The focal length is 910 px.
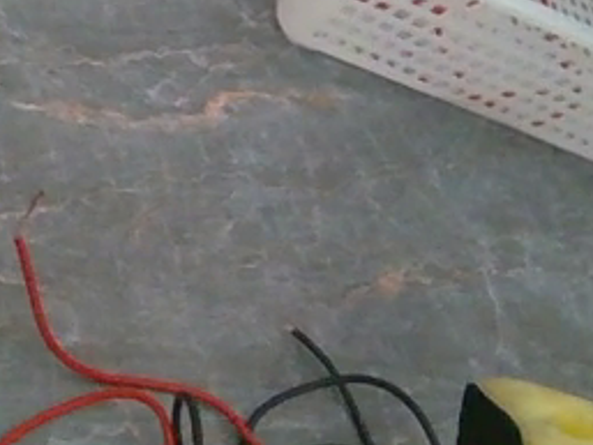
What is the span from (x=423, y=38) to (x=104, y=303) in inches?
8.08

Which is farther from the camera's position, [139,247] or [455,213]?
[455,213]

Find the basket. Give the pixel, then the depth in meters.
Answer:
(492, 47), 0.441 meters

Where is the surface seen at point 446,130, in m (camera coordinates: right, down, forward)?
(0.081, -0.051, 0.505)

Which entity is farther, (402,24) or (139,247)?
(402,24)

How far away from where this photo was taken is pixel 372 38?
45.2 cm

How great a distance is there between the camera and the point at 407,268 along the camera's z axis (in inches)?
17.33

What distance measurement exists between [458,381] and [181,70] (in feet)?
0.61

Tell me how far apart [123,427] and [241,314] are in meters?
0.07

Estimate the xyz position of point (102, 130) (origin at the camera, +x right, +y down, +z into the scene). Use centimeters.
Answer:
(-8.3, -3.9, 38.4)

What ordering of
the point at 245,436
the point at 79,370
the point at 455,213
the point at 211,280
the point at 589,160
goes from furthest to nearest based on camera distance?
1. the point at 589,160
2. the point at 455,213
3. the point at 211,280
4. the point at 245,436
5. the point at 79,370

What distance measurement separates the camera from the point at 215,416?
35.1 cm

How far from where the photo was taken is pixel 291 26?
456 millimetres

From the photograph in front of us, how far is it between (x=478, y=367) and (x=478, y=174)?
4.51 inches

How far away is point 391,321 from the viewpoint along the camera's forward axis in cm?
41.9

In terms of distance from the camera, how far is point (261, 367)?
37.1cm

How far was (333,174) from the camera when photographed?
1.457ft

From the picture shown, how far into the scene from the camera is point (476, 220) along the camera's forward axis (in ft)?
1.58
